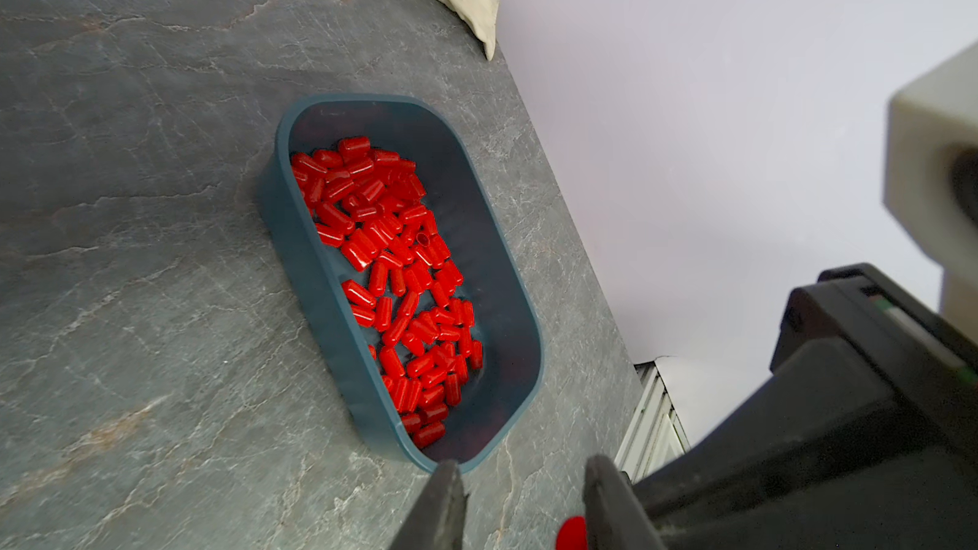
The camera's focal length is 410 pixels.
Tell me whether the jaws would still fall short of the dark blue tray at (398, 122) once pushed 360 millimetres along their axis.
No.
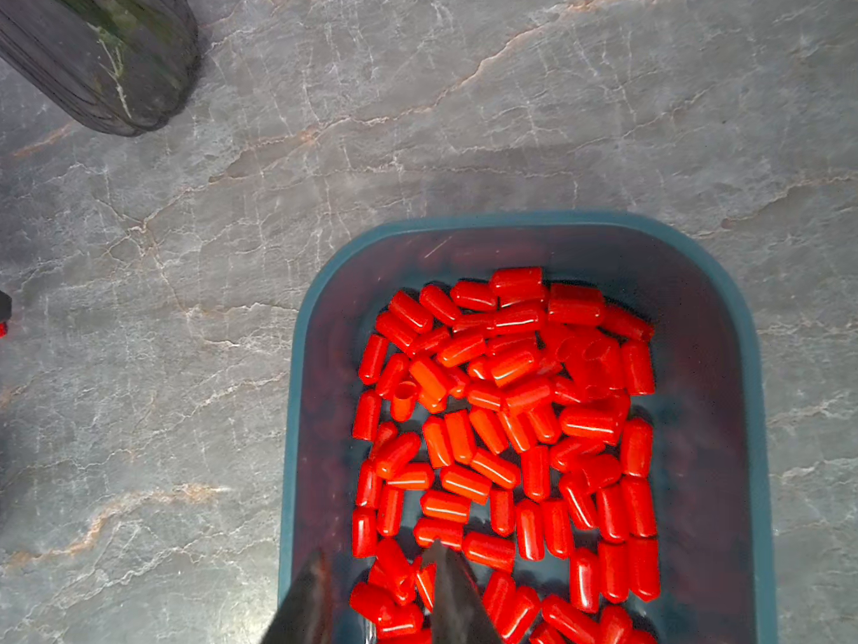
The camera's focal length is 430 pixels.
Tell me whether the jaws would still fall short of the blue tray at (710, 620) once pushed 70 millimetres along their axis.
No.
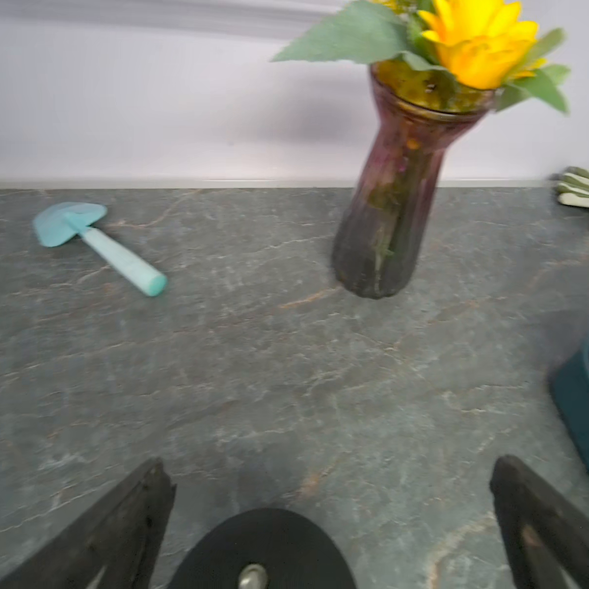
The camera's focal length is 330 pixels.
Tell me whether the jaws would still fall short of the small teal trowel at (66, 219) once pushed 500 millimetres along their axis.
No.
